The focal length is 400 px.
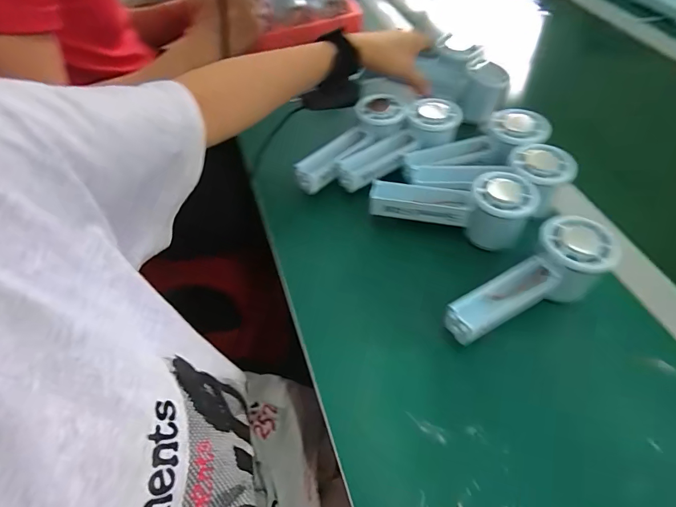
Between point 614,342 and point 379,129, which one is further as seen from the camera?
point 379,129

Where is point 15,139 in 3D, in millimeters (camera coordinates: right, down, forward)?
(-159, -57, 196)

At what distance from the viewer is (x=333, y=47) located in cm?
42.0

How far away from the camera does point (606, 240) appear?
1.083ft

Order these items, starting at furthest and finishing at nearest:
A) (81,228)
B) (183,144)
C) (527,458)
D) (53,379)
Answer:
(183,144) > (527,458) > (81,228) > (53,379)

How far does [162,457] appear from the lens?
8.45 inches

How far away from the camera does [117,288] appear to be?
253 millimetres

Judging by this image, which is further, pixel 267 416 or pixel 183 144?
pixel 267 416

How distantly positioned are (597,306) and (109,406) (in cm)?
37.9

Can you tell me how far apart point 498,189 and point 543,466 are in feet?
0.758

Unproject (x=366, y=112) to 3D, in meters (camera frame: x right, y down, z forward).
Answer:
(0.033, -0.163, 0.461)

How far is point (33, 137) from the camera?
0.205 m

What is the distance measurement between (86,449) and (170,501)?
5.4 centimetres

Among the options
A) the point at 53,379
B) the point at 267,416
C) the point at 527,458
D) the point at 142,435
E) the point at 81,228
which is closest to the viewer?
the point at 53,379

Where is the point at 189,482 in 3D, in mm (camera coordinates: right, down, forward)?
(-84, 129, 226)

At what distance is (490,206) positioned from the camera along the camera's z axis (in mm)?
363

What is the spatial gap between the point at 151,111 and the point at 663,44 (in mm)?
772

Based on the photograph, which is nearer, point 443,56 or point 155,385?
point 155,385

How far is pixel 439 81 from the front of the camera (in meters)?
0.503

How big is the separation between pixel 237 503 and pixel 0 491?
132mm

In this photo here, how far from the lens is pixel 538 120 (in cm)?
42.8

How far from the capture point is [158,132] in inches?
12.02

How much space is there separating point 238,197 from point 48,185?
1.470 ft
